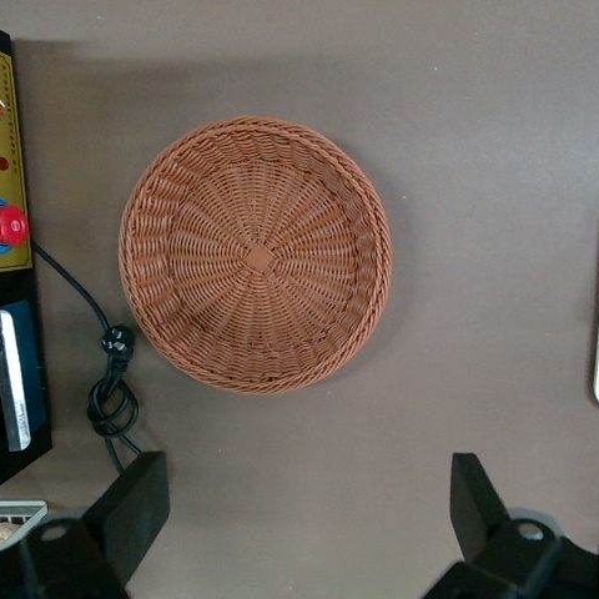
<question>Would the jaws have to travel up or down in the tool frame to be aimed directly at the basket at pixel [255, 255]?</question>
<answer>up</answer>
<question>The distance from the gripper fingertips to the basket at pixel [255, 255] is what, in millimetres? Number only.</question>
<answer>414</answer>
